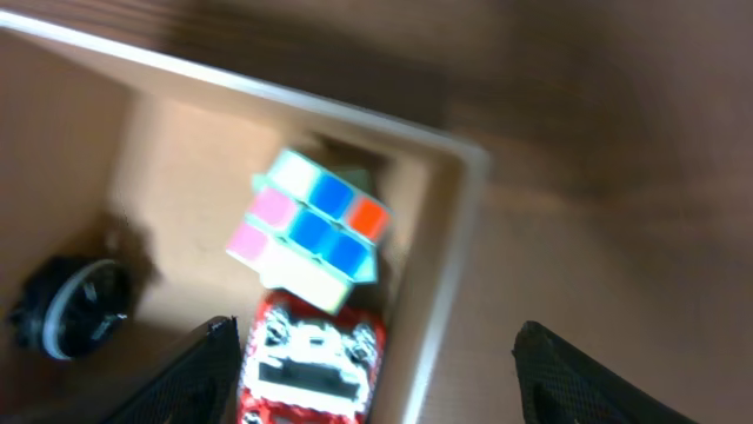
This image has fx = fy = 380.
the multicoloured cube seen at (310, 233) horizontal offset from tool tip (mm): left by 29
tool tip to the multicoloured cube seen at (310, 233) along axis (mm): 80
